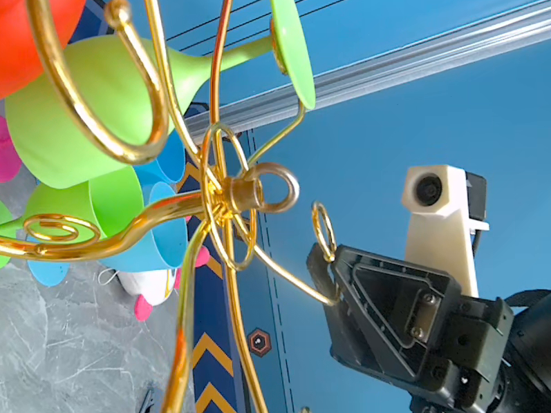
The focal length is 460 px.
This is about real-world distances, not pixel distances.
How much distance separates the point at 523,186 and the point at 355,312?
2.032 feet

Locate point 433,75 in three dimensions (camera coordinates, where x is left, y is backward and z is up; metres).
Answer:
(-0.262, -0.885, 0.217)

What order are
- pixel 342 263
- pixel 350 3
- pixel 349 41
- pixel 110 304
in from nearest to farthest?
1. pixel 342 263
2. pixel 110 304
3. pixel 350 3
4. pixel 349 41

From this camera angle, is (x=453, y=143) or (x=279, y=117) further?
(x=279, y=117)

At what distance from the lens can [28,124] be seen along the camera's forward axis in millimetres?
247

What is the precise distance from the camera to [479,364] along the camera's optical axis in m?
0.296

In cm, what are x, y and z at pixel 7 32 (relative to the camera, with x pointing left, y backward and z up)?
(10.8, -16.7, 6.6)

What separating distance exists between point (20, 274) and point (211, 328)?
47.7cm

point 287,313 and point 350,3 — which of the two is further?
point 287,313

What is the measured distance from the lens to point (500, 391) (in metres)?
0.352

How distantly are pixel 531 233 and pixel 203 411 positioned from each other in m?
0.598

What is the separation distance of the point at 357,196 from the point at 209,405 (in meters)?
0.445

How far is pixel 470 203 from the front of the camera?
1.168 ft

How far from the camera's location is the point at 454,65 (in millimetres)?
875

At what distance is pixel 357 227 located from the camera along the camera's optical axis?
34.22 inches

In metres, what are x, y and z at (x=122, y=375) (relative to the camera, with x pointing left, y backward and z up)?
(0.209, -0.615, -0.214)

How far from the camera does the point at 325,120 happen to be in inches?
36.33

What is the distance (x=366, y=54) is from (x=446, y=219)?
1.890 ft

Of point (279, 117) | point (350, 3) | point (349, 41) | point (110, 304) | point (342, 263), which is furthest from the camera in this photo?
point (279, 117)

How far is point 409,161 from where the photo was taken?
866mm

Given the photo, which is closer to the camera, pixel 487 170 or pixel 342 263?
pixel 342 263

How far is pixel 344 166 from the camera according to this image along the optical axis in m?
0.895

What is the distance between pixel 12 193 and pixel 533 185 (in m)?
0.750
